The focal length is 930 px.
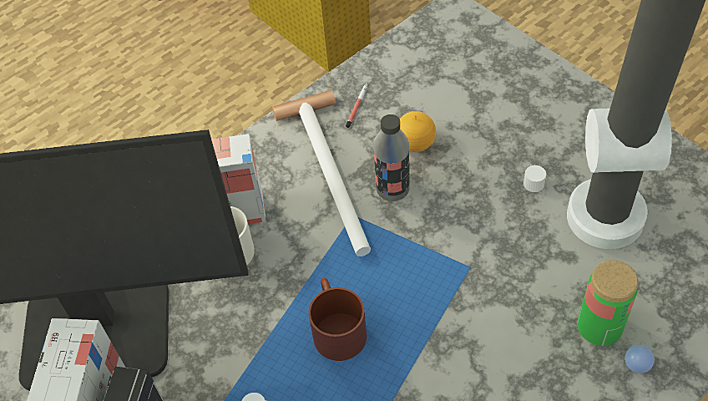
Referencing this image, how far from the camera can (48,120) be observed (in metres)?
2.577

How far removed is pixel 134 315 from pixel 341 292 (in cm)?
32.7

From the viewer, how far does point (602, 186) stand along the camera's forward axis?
1380mm

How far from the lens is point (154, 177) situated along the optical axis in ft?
3.683

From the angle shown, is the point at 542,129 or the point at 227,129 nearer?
the point at 542,129

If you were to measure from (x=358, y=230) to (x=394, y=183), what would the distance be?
9.7cm

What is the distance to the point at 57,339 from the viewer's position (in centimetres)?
116.4

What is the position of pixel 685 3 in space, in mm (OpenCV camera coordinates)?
(375, -222, 1048)

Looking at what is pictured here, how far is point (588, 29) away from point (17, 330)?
1.852 m

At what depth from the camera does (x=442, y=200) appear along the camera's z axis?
1.528 meters

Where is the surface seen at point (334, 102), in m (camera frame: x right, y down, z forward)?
(-0.035, -0.174, 1.649)

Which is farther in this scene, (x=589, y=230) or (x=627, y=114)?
(x=589, y=230)

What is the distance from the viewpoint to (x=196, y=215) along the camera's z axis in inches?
46.98

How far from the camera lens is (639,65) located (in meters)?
1.154

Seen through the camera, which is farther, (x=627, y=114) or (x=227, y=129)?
(x=227, y=129)

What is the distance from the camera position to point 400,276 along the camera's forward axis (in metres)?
1.444

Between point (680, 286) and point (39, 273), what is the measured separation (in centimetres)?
93.4

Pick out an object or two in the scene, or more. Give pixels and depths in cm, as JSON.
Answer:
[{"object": "mug", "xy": [337, 319], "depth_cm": 140.2}, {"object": "jar", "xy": [608, 302], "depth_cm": 126.0}, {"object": "monitor", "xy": [113, 237], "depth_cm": 121.3}, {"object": "cap", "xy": [534, 178], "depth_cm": 150.8}]
